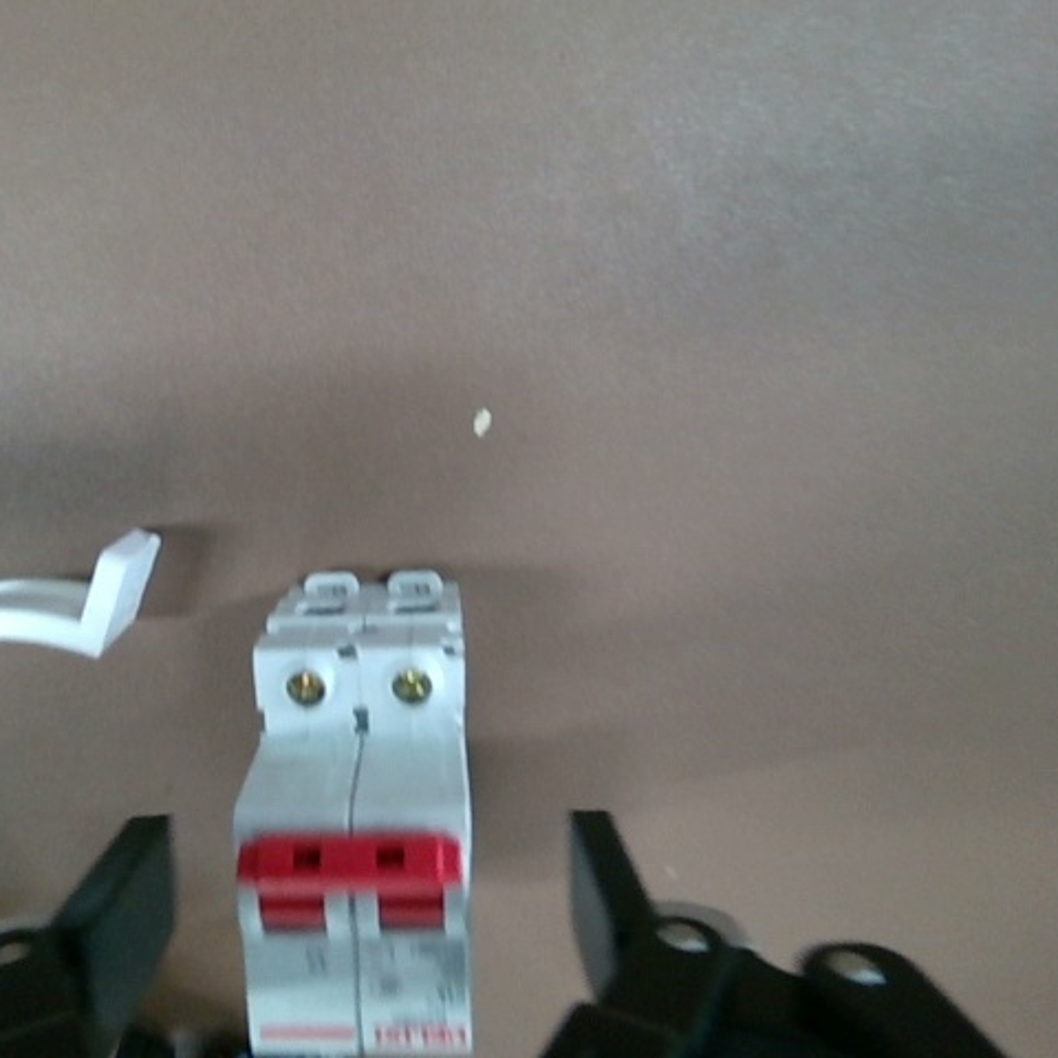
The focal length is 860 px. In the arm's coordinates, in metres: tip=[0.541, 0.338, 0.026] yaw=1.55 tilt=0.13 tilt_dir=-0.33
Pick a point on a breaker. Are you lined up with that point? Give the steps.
Breaker: pixel (362, 851)
Going straight down, the gripper lands at: (370, 842)
Offset right in the picture ≈ 0.003 m
Offset up in the picture ≈ 0.022 m
Picture right, in the arm's axes = (cos(yaw), sin(yaw)) = (cos(1.55), sin(1.55)) = (0.021, 1.000)
Picture up, in the arm's axes = (-sin(yaw), cos(yaw)) = (-1.000, 0.021)
Move = offset right * picture right + offset up * picture up = 0.003 * (0.021, 1.000) + 0.022 * (-1.000, 0.021) = (-0.022, 0.003) m
Target = tip + move = (0.541, 0.338) + (-0.022, 0.003) = (0.519, 0.341) m
Distance to move = sqrt((-0.022)^2 + 0.003^2) = 0.022 m
Lined up (within 0.02 m)? 0.022 >= 0.02, so no
